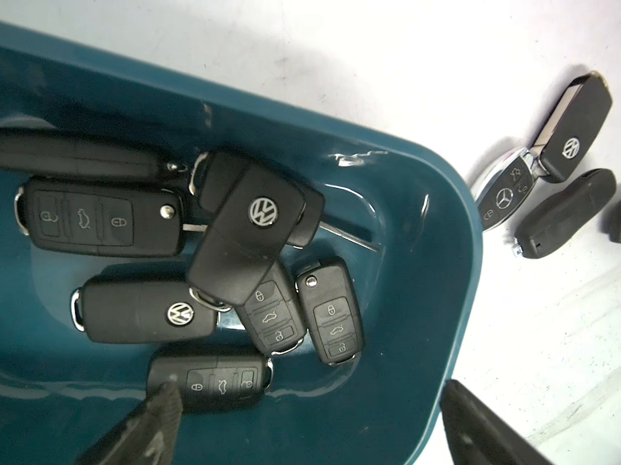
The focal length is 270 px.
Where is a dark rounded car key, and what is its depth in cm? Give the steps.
Pixel: (122, 311)
Edge pixels: (71, 308), (217, 315)
Apparent size = sqrt((217 - 71)^2 + (315 - 308)^2) = 146 px
True size: about 6.8 cm
Distance = focal length * true size / apparent size = 270 * 6.8 / 146 = 12.6 cm
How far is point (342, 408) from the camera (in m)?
0.170
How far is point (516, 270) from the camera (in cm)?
21.1
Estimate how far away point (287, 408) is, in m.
0.169
